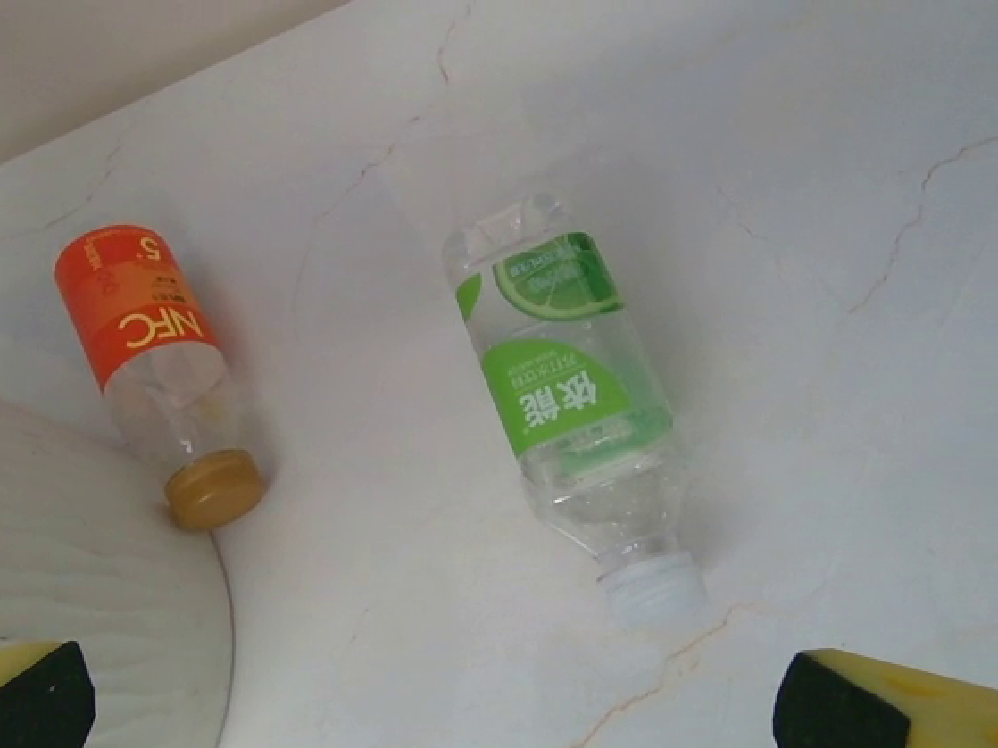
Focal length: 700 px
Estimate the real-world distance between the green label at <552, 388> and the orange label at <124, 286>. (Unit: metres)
0.207 meters
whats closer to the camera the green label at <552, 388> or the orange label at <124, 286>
the green label
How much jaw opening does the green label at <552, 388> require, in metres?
0.038 meters
